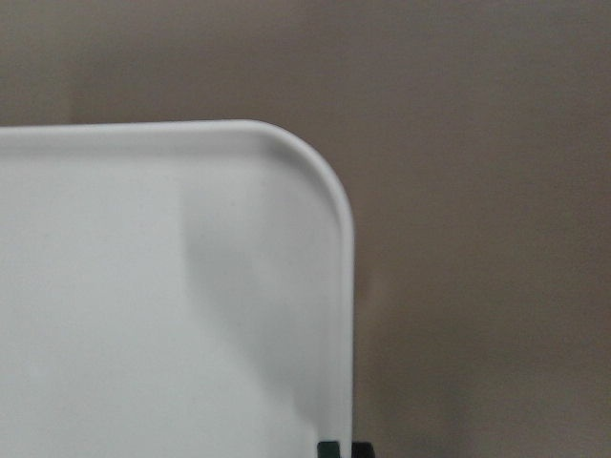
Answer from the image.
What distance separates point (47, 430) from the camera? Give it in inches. I'd estimate 7.0 in.
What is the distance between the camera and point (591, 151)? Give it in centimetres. Roughly 18.4 cm from the viewpoint.
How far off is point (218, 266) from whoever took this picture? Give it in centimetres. 16.2 cm, roughly.
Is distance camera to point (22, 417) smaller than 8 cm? No.
